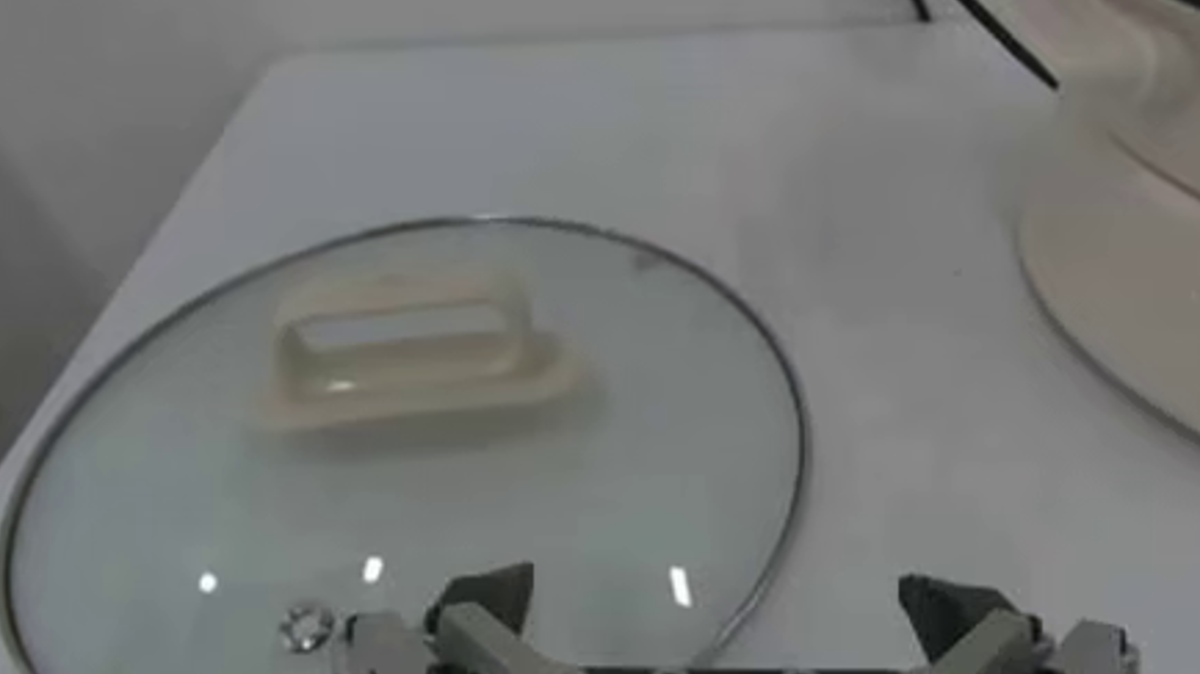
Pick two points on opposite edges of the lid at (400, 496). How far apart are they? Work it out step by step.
Real size ≈ 27.7 cm
Edges: (15, 653), (773, 345)
Apparent size = √((773 − 15)² + (653 − 345)²) = 818 px
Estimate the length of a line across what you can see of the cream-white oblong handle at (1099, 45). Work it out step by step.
Real size ≈ 3.4 cm
Edges: (1061, 94), (1128, 9)
Apparent size = √((1128 − 1061)² + (94 − 9)²) = 108 px
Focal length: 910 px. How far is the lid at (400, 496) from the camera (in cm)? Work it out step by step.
Depth = focal length × real size / apparent size = 910 × 27.7 / 818 = 30.8 cm
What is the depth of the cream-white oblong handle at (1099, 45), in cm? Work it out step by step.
Depth = focal length × real size / apparent size = 910 × 3.4 / 108 = 28.6 cm
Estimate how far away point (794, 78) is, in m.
0.57
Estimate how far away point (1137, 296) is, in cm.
33.0
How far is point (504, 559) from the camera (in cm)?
29.9
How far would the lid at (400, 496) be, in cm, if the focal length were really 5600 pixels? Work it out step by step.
Depth = focal length × real size / apparent size = 5600 × 27.7 / 818 = 189.6 cm
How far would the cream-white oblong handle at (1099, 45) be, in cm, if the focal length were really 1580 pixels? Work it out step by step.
Depth = focal length × real size / apparent size = 1580 × 3.4 / 108 = 49.7 cm
